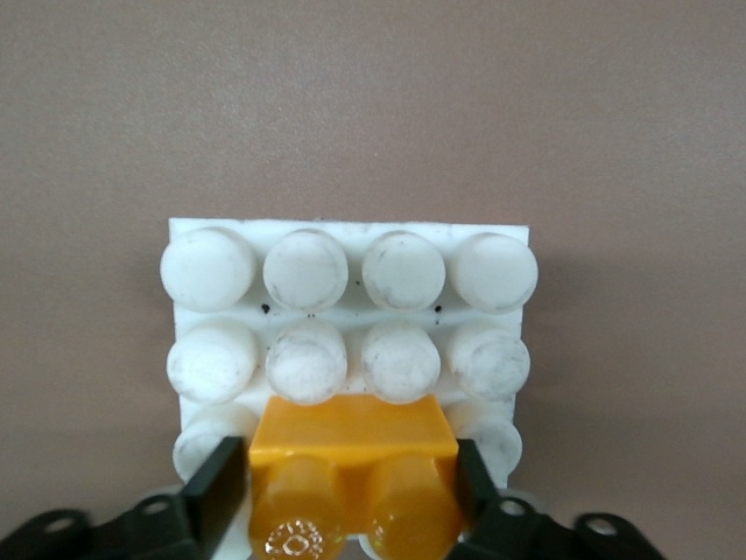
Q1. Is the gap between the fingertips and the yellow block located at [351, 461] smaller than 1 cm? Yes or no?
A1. No.

